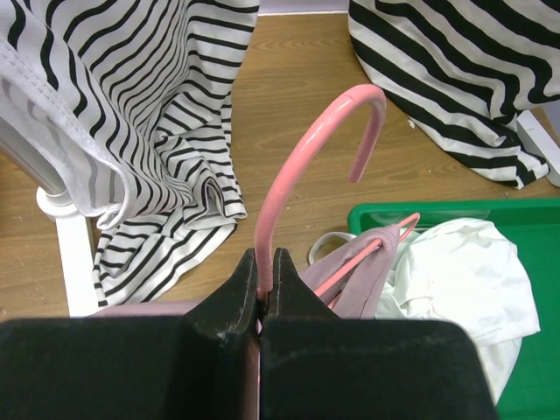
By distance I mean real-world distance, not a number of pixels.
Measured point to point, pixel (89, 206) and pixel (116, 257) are 203 mm apart.
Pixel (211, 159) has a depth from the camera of 415 mm.
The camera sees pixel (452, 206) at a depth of 379 mm.
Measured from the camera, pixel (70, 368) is 31 mm away.
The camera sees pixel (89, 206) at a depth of 178 mm.
